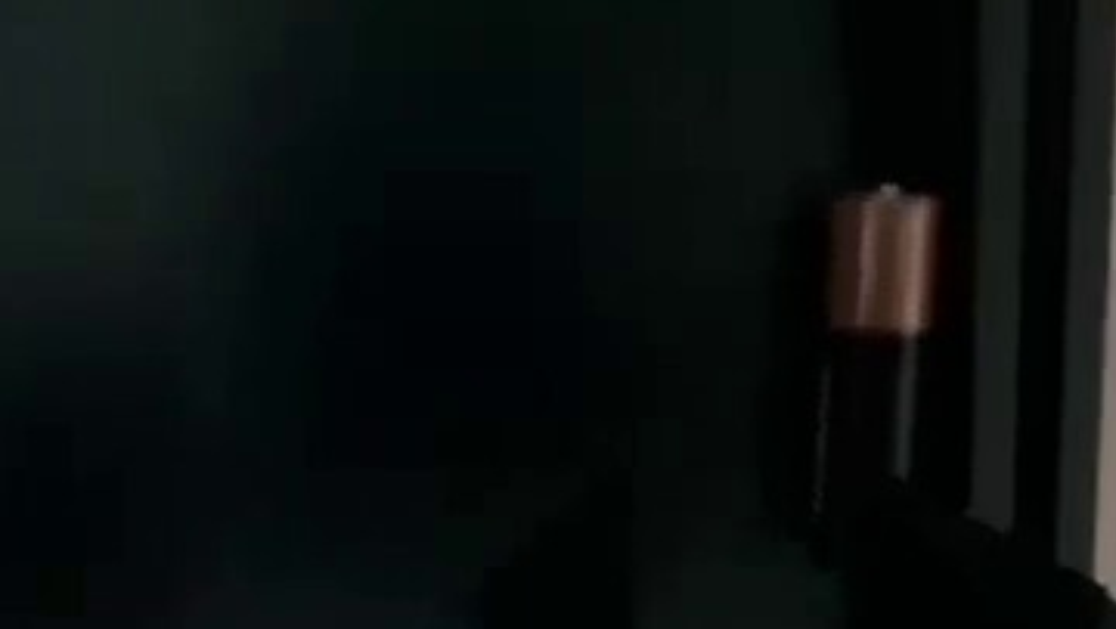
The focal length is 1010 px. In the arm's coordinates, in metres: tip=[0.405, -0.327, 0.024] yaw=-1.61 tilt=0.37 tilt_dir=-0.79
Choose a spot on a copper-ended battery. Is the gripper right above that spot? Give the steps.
Copper-ended battery: pixel (878, 364)
Spot straight below the gripper: (670, 457)
Gap right in the picture ≈ 0.022 m
Gap up in the picture ≈ 0.014 m
Picture right, in the arm's axes = (cos(yaw), sin(yaw)) = (cos(-1.61), sin(-1.61)) = (-0.039, -0.999)
Picture up, in the arm's axes = (-sin(yaw), cos(yaw)) = (0.999, -0.039)
Move = gap right × picture right + gap up × picture up = 0.022 × (-0.039, -0.999) + 0.014 × (0.999, -0.039) = (0.013, -0.023) m
Goal = tip + move = (0.405, -0.327) + (0.013, -0.023) = (0.418, -0.350) m
Distance to move = √(0.013² + (-0.023)²) = 0.026 m
Lined up (within 0.02 m)? 0.026 ≥ 0.02, so no
